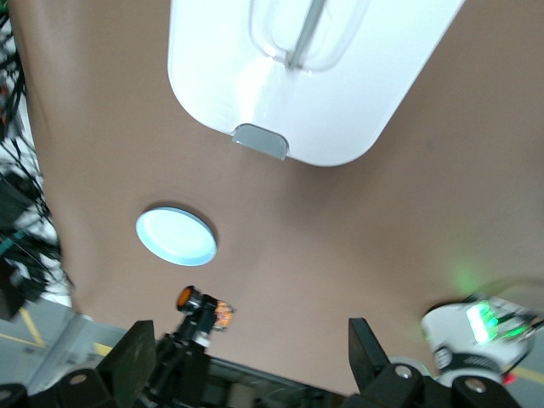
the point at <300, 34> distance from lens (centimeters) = 30.1
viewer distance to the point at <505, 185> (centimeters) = 53.7
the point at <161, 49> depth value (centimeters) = 48.5
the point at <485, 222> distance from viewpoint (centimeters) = 59.3
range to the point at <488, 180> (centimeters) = 53.7
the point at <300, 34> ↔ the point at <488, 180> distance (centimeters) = 42.1
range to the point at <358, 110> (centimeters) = 34.0
